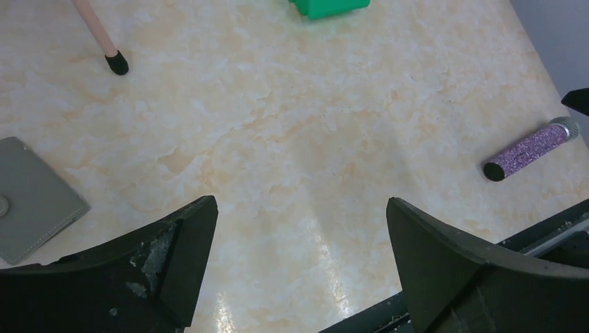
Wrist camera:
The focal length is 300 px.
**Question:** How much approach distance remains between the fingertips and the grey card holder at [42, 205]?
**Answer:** About 8cm

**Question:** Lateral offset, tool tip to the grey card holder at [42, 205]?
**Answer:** Left by 25cm

